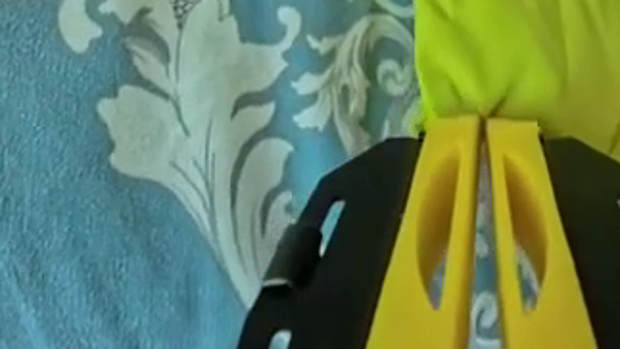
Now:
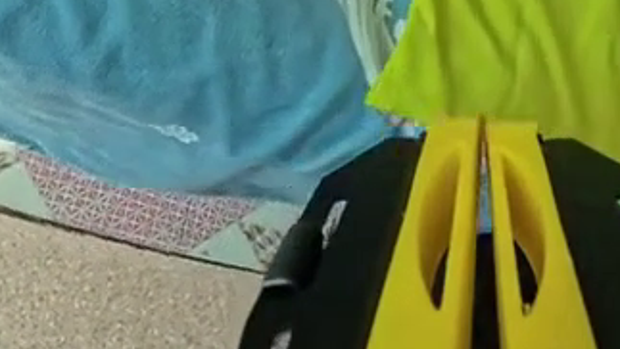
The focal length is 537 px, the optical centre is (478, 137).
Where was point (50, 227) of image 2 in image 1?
hidden
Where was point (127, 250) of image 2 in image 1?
hidden
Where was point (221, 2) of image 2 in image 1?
[32, 285]
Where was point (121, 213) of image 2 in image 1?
hidden
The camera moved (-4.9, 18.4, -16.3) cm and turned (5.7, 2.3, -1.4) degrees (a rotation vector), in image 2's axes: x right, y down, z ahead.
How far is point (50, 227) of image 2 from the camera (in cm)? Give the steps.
In image 1: hidden, so can't triangulate
Depth by eye ≈ 92.7 cm
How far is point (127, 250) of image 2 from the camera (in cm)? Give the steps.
In image 1: hidden, so can't triangulate
Depth by eye ≈ 104.6 cm
